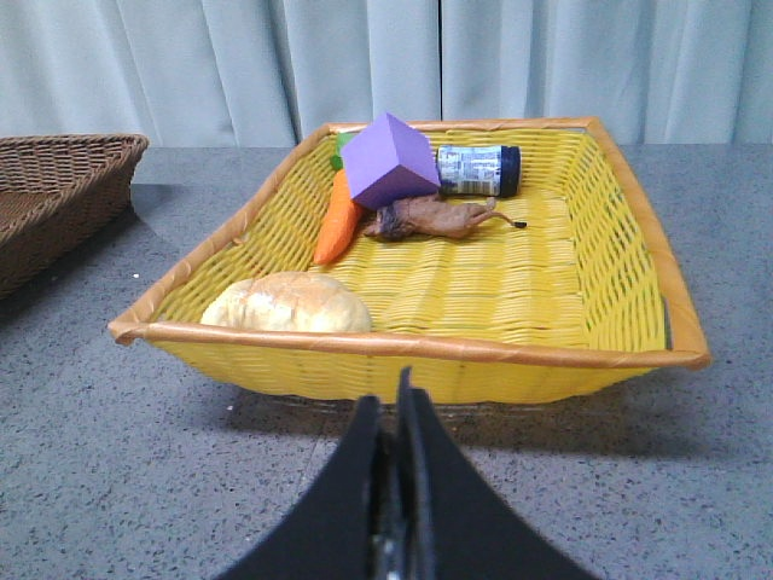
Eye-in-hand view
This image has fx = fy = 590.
Since the purple block at (x=388, y=160) won't move, the yellow basket at (x=570, y=305) must go to the left in the image to meet it.
The translation of the carrot at (x=342, y=218) that puts it where the yellow basket at (x=570, y=305) is, in camera coordinates, is 16.4 cm to the right, 6.9 cm down and 9.3 cm back.
The answer for where the purple block at (x=388, y=160) is vertically in the image relative to the yellow basket at (x=570, y=305) is up.
